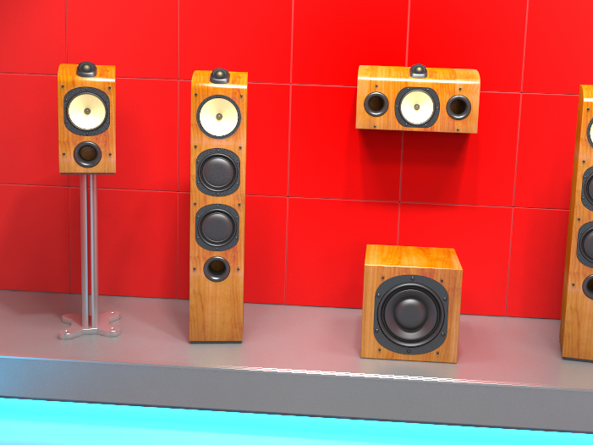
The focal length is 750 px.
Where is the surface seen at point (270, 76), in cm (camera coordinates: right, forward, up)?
(-11, 327, 64)

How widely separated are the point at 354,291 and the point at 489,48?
122 centimetres

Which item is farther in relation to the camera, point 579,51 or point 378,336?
point 579,51

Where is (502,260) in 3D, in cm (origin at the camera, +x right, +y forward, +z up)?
(91, 330, -17)

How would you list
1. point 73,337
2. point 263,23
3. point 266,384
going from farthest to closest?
point 263,23, point 73,337, point 266,384

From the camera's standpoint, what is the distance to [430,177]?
10.7 feet

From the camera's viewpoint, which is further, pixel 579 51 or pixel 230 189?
pixel 579 51

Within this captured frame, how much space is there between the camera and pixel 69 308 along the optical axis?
3347mm

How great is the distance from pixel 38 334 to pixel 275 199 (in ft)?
3.66

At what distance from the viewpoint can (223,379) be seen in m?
2.70

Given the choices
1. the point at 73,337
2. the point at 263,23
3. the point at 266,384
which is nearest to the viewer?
the point at 266,384

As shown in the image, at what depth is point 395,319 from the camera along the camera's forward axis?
2787 mm

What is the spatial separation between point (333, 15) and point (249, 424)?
1.71m

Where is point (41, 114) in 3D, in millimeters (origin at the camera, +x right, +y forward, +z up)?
(-1143, 3425, 486)

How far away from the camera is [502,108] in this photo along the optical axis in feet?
10.4

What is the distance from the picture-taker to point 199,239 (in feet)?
9.38

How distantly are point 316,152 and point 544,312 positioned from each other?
1.24 metres

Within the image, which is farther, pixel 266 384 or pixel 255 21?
pixel 255 21

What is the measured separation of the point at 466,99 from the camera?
2960mm

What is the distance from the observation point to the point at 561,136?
3.17 metres

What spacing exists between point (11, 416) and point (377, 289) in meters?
1.43

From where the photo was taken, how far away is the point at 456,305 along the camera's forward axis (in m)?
2.74

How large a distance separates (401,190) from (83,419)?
5.19ft
